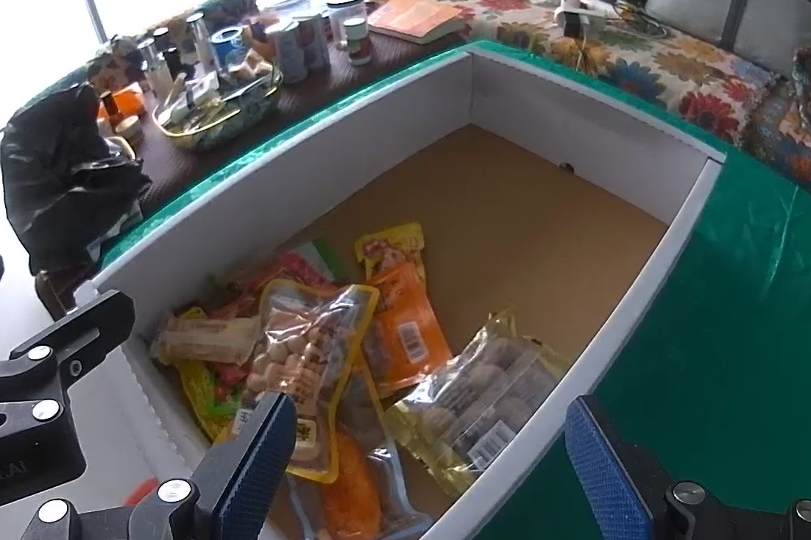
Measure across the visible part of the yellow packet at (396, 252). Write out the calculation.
True size ≈ 6.0 cm
Endpoints: (356, 254), (422, 251)
Size in the image = √((422 - 356)² + (254 - 251)²) = 66 px
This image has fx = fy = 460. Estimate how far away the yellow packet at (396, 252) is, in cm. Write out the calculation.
Distance = focal length × true size / size in the image = 460 × 6.0 / 66 = 41.8 cm
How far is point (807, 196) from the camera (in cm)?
45.0
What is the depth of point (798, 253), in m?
0.389
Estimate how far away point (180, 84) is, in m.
0.701
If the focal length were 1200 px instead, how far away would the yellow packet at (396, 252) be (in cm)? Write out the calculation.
Distance = focal length × true size / size in the image = 1200 × 6.0 / 66 = 109.1 cm
